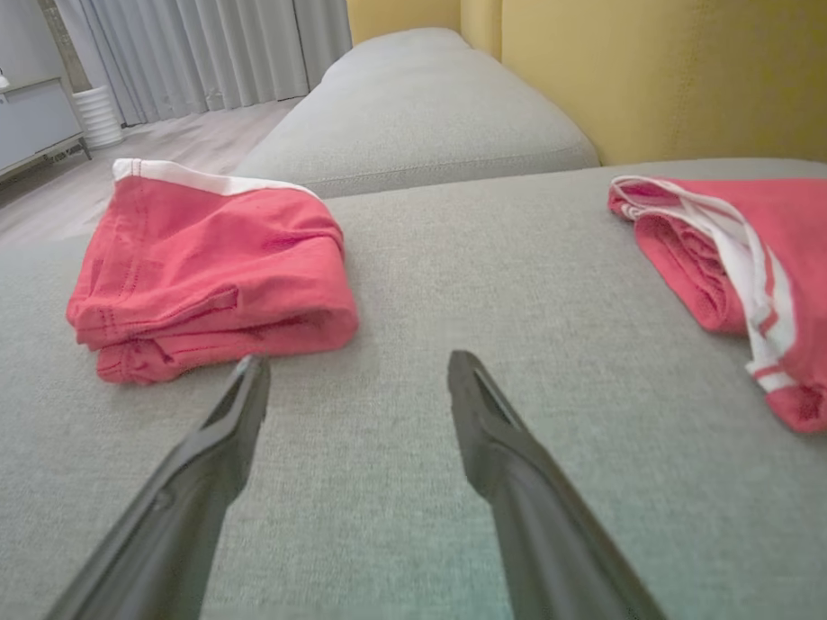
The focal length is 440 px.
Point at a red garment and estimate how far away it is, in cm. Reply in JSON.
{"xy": [218, 306], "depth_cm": 21.1}
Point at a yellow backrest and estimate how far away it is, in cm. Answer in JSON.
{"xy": [694, 63], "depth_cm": 45.7}
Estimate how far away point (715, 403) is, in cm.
17.4
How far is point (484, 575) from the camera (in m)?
0.14
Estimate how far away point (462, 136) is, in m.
0.63
